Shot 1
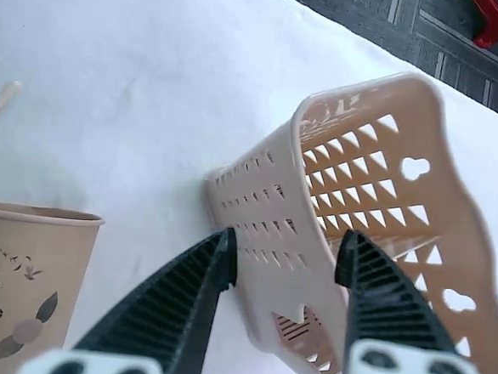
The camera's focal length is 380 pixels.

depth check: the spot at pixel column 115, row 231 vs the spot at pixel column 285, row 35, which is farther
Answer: the spot at pixel column 285, row 35
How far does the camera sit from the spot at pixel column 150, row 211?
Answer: 0.273 metres
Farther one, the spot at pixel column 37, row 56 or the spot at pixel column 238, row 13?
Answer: the spot at pixel column 238, row 13
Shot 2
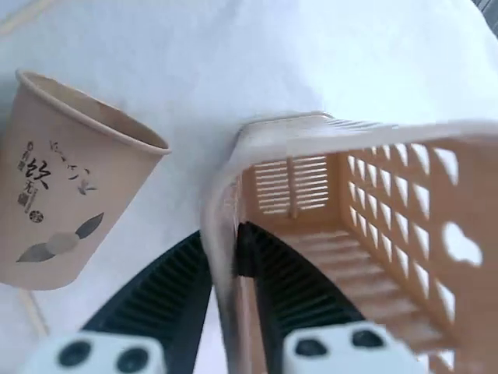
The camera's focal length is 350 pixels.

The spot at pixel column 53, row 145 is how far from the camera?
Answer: 0.145 metres
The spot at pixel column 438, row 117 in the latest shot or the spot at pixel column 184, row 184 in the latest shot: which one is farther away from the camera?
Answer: the spot at pixel column 438, row 117 in the latest shot
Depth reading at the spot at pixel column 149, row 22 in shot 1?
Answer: 0.296 metres
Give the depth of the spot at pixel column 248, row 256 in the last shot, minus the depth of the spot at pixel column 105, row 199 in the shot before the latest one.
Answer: -0.145 metres
